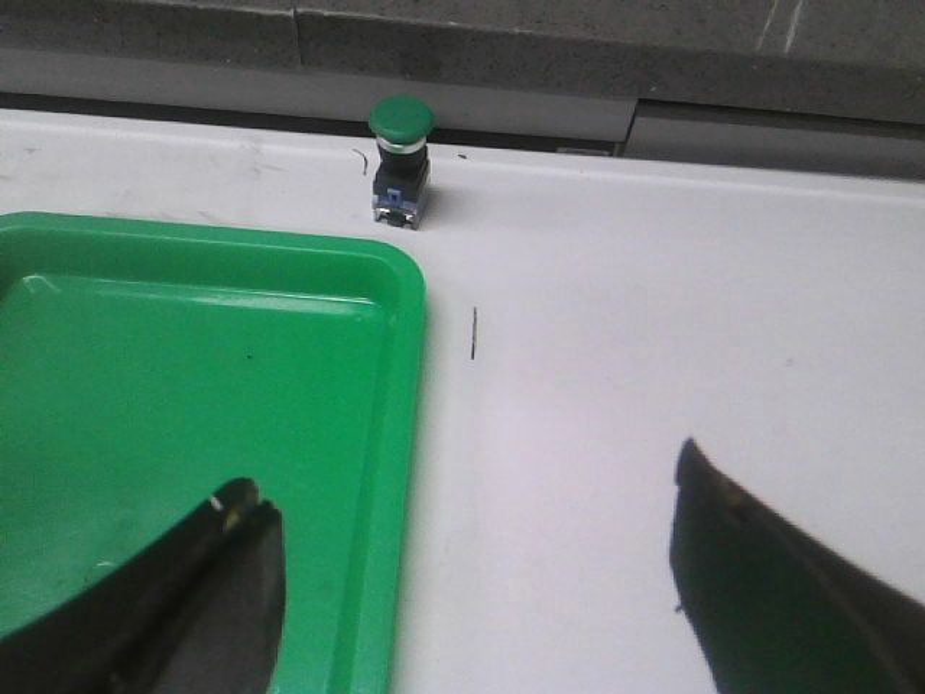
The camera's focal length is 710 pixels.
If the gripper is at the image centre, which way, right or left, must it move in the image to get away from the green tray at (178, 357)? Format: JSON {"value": "right"}
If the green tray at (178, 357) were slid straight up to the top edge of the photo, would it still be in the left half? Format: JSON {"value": "yes"}
